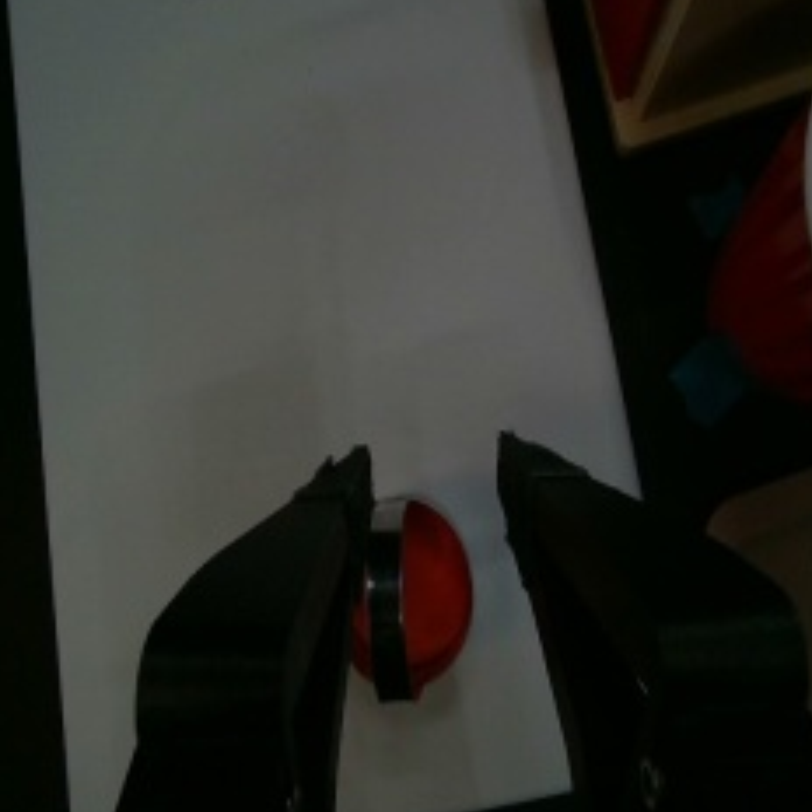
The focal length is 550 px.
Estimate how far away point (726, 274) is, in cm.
20.6
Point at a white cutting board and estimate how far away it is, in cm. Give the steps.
Location: (281, 218)
Edges: (44, 406), (609, 363)
Span in the image = √((609 − 44)² + (406 − 363)²) = 567 px
True span ≈ 26.3 cm
Depth = focal length × true span ÷ span in the image = 550 × 26.3 ÷ 567 = 25.5 cm
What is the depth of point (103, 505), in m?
0.253
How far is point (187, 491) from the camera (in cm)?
24.9
